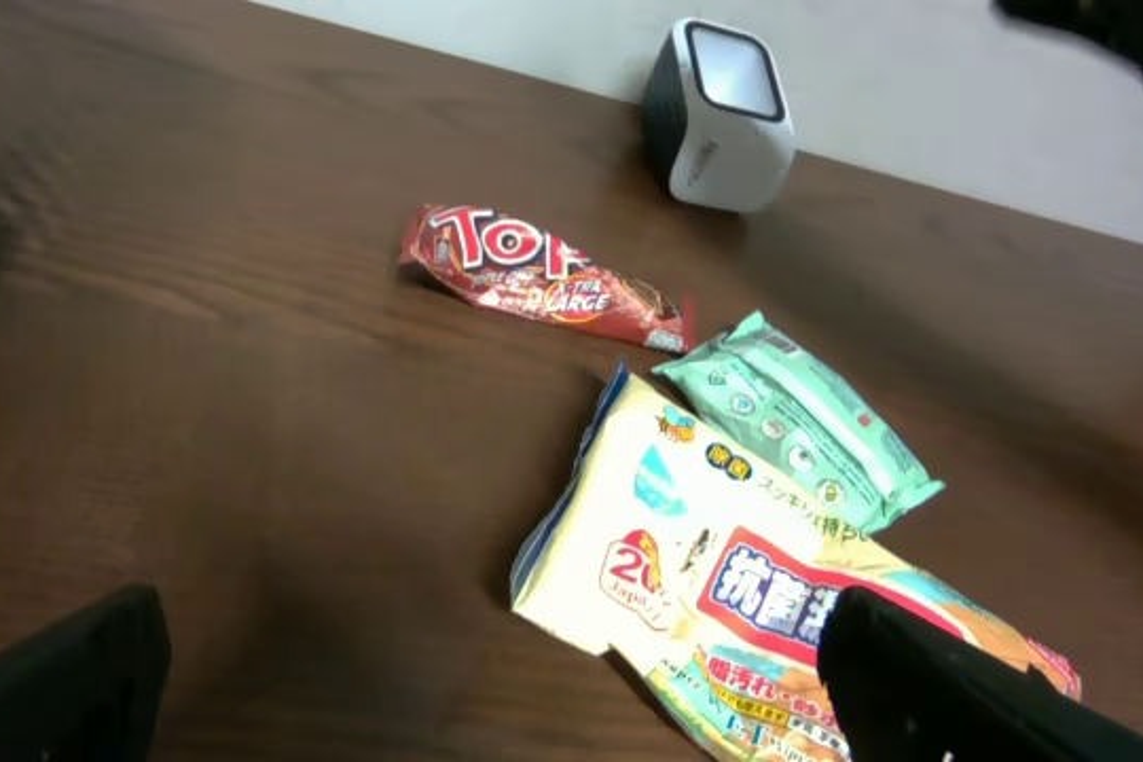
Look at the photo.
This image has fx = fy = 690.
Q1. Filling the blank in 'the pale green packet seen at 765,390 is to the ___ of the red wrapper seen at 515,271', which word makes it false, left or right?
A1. Left.

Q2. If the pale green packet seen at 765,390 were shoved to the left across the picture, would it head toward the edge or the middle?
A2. The middle.

